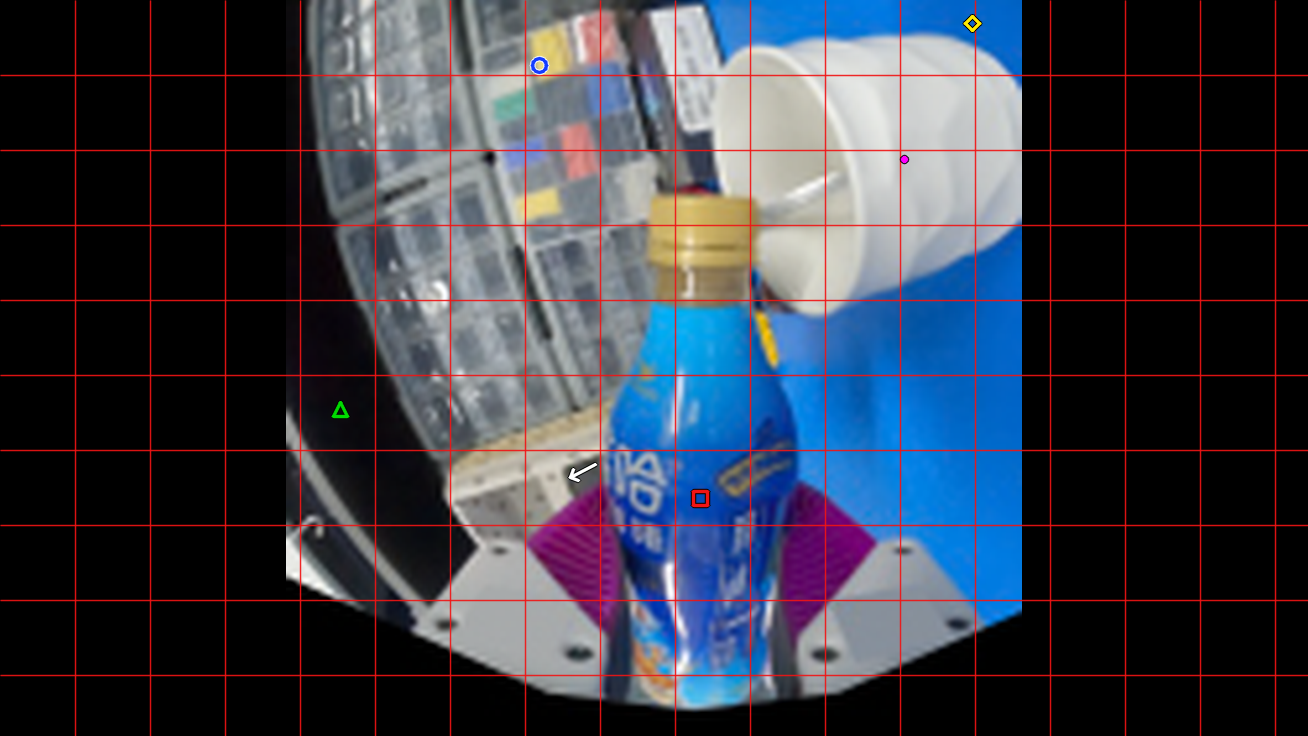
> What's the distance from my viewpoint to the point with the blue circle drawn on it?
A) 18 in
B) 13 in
B
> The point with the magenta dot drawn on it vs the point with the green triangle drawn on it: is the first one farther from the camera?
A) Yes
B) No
B
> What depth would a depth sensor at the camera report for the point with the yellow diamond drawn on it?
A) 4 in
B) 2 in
A
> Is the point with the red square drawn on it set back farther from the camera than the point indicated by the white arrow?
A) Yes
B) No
B
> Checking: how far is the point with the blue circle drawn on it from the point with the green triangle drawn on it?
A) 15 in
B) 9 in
A
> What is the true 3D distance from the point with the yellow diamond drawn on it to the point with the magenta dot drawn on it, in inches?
4 in
